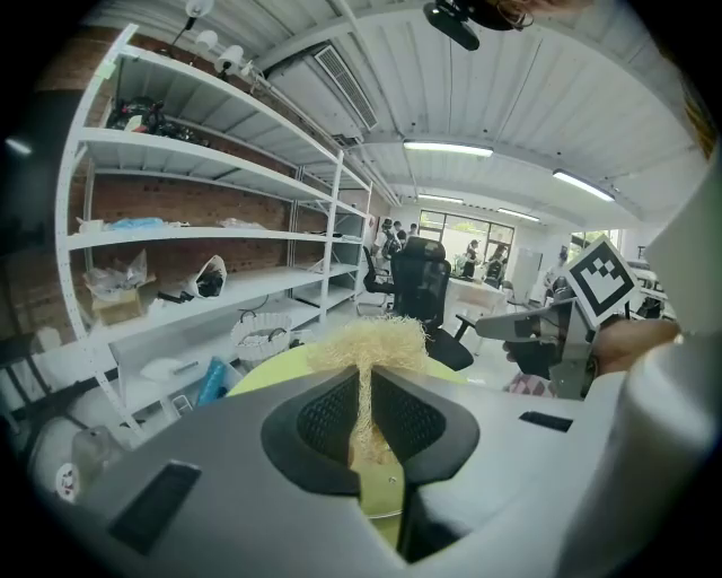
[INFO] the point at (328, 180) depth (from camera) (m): 2.37
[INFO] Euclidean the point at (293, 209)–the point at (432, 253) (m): 1.73
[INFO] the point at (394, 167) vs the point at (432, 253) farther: point at (394, 167)
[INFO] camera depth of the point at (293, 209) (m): 1.97
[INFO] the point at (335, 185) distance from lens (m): 1.69
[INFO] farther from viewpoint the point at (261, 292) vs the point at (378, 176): point at (378, 176)
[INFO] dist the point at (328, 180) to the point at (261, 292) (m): 2.07
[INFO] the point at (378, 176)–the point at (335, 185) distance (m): 2.27
